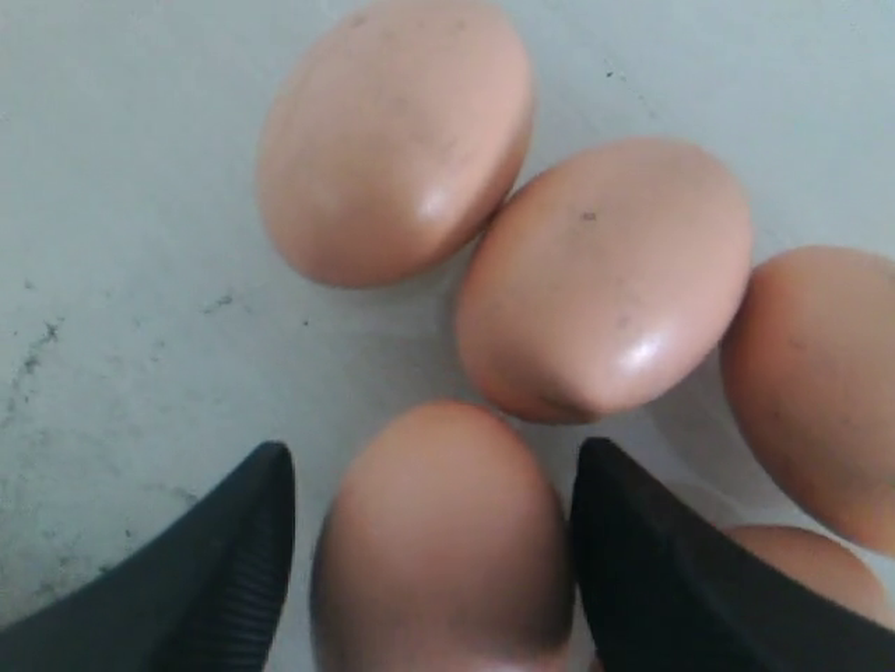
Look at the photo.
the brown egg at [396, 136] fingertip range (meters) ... 0.06
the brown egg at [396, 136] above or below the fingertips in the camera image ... above
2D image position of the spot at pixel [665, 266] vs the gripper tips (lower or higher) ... higher
